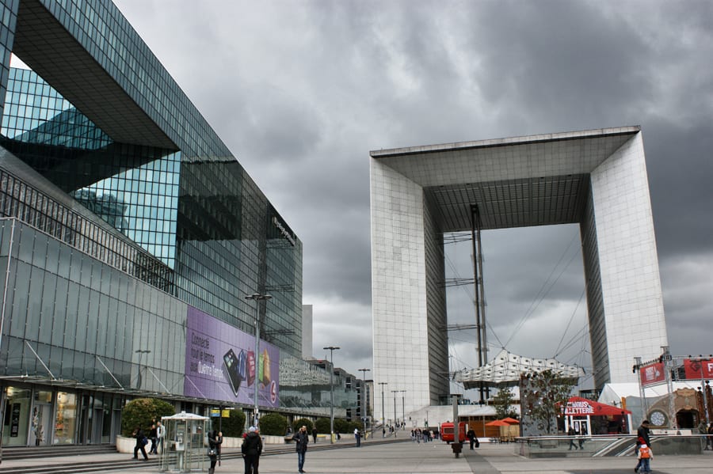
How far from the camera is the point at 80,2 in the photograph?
201ft

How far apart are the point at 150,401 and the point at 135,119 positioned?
154 ft

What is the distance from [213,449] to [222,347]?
43217 mm

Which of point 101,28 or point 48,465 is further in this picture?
point 101,28

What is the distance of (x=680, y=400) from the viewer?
4778 cm

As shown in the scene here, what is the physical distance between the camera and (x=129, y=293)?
46.9 meters

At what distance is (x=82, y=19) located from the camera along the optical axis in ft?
202

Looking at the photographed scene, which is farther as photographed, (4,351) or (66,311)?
(66,311)

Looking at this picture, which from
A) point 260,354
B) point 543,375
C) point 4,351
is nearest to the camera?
point 4,351

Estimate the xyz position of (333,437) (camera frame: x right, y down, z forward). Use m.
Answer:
(-2.36, 21.04, 68.56)

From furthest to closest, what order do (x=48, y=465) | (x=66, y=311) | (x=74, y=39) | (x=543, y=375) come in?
(x=74, y=39)
(x=543, y=375)
(x=66, y=311)
(x=48, y=465)

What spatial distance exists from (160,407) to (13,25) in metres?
31.7

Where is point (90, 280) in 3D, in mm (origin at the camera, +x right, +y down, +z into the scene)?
(-16705, 2739, 41219)

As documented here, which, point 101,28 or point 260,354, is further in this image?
point 260,354

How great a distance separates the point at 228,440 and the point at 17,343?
23.3 meters

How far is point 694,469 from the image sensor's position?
22.4m

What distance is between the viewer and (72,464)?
27234 millimetres

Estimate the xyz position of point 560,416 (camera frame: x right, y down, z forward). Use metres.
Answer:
(15.79, 13.92, 50.75)

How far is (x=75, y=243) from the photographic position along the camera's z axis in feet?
244

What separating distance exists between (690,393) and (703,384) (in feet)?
15.4

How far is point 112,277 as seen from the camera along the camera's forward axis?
44406 millimetres

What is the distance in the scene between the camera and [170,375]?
54.1 metres

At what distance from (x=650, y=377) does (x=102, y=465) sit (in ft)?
144
